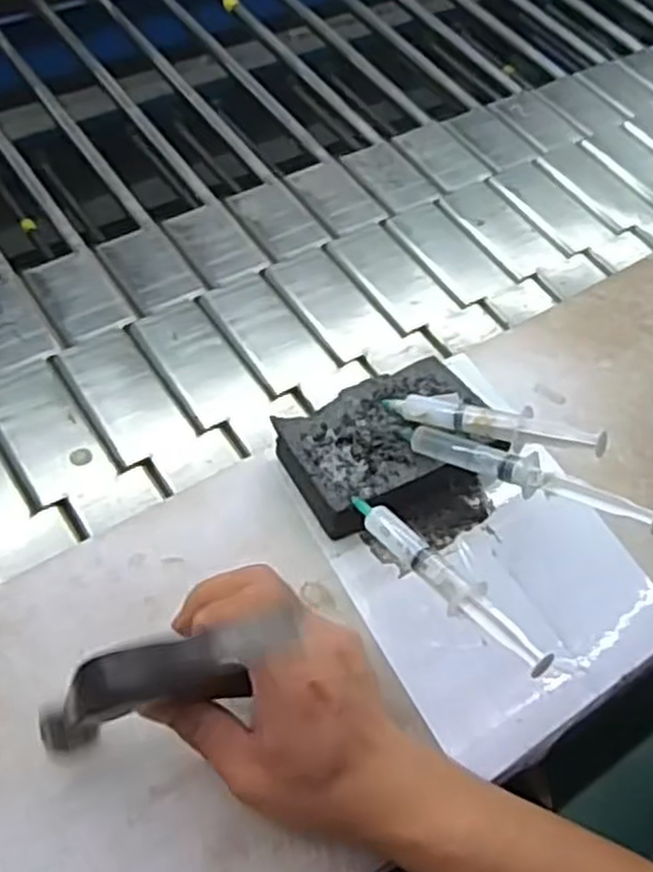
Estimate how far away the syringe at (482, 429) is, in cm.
48.7
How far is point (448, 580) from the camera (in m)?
0.425
